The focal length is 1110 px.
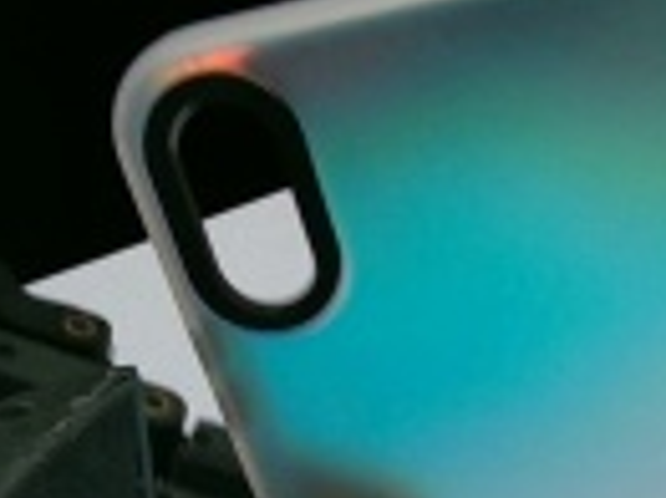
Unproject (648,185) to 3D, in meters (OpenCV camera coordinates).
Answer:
(0.037, -0.008, 0.126)

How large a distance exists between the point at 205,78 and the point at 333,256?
0.081 feet

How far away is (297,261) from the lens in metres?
0.507

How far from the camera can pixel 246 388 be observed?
0.477 feet

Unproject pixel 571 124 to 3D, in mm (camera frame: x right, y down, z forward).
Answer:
(27, -14, 126)

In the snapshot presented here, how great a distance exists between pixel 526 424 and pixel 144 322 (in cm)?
35.2

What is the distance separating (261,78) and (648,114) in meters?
0.044

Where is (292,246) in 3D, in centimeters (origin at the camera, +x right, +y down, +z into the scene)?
(-1.6, -0.1, 52.2)

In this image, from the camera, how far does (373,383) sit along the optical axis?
0.467 ft

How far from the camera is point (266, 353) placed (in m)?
0.143

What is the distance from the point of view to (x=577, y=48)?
122 mm

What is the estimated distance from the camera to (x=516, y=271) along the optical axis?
133 mm

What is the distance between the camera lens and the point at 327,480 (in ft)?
0.490

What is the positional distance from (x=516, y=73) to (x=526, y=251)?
0.85 inches

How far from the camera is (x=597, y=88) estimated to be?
0.124m

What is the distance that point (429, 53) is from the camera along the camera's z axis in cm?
12.6
